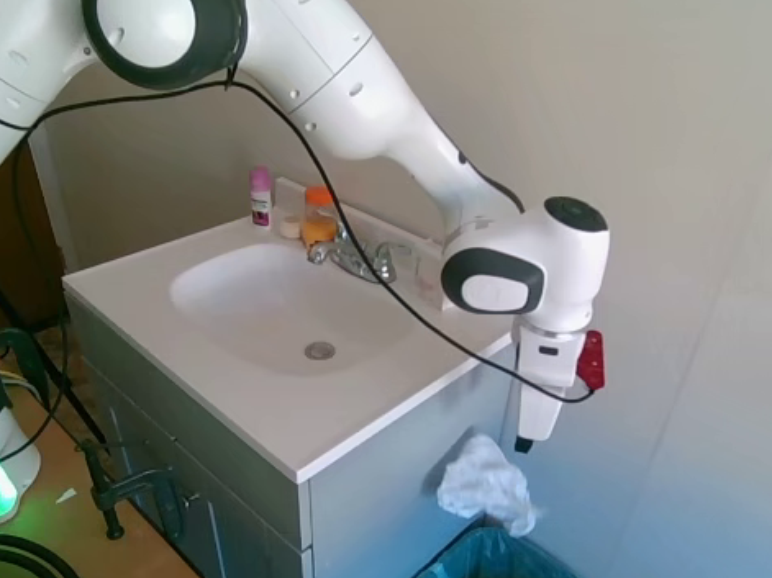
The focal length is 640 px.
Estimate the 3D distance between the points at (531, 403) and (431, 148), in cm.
30.1
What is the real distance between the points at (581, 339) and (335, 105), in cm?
36.8
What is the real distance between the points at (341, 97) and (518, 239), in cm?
22.8
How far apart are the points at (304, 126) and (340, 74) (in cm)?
5.6
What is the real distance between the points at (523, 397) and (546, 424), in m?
0.044
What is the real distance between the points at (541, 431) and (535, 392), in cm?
5.2
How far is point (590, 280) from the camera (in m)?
0.667
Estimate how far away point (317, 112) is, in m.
0.551
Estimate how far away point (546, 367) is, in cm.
69.5
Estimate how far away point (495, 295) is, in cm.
66.6
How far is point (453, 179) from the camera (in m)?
0.720
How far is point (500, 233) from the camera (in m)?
0.659
